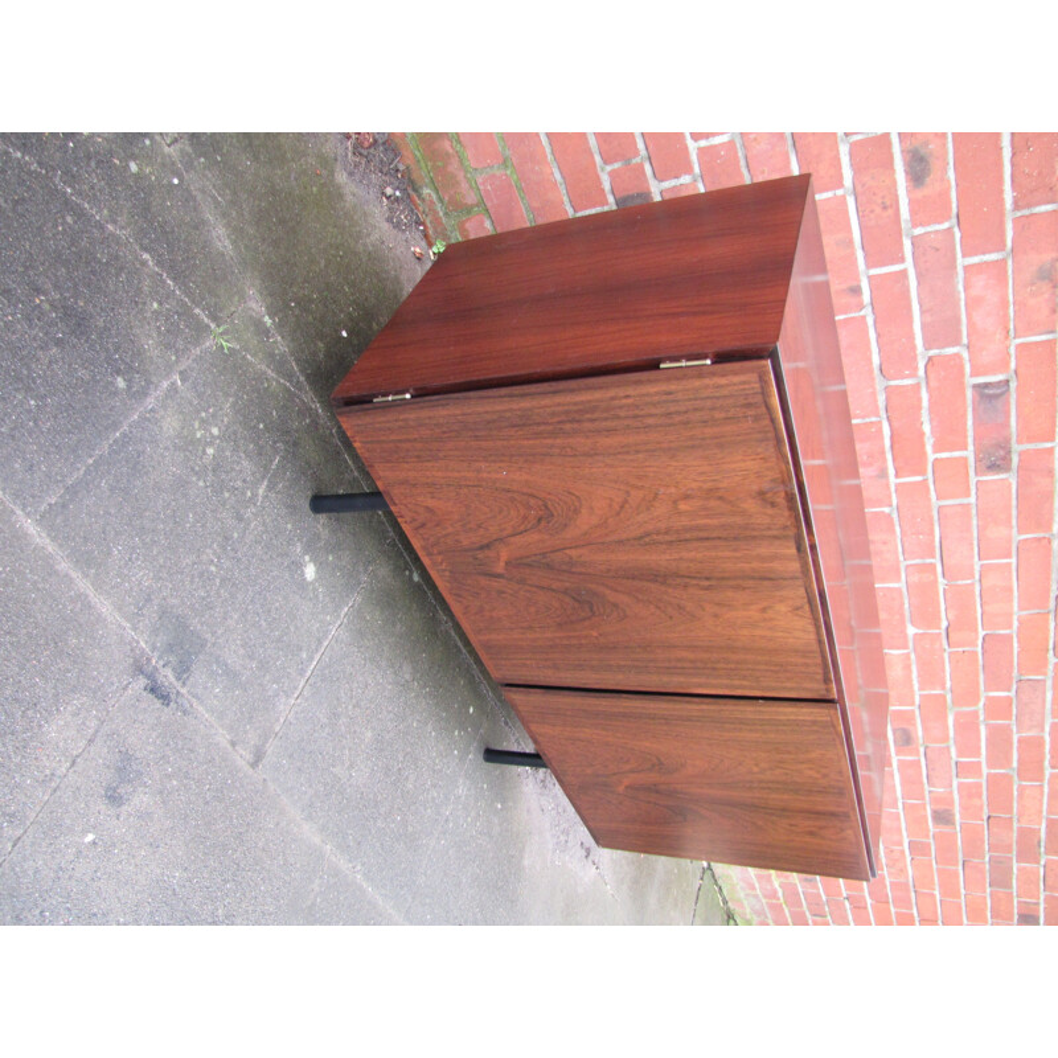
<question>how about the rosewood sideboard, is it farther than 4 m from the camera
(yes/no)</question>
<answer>No.</answer>
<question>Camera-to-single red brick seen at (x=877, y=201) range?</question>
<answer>1.90 m.</answer>
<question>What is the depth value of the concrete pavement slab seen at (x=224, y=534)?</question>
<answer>1.78 m.</answer>
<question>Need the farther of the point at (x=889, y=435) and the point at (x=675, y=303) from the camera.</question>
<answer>The point at (x=889, y=435).</answer>
